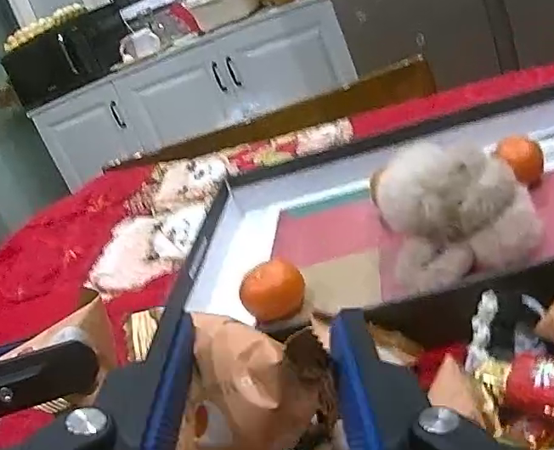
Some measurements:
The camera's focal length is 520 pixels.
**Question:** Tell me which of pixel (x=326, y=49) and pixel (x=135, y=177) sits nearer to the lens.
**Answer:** Pixel (x=135, y=177)

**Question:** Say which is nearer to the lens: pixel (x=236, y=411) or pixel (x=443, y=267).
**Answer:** Pixel (x=236, y=411)

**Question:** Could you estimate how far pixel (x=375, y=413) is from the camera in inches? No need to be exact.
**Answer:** 3 in

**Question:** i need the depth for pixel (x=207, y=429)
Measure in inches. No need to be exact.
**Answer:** 5 in

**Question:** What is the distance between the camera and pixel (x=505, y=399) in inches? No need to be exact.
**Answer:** 7 in

